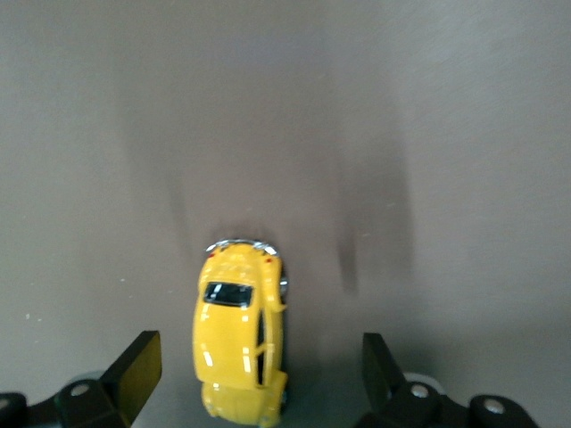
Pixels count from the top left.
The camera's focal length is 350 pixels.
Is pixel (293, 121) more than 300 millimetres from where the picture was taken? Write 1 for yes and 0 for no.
0
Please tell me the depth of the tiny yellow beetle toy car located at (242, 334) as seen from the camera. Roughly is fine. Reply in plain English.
Maybe 171 millimetres.
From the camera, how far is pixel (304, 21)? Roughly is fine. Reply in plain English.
169 millimetres from the camera.
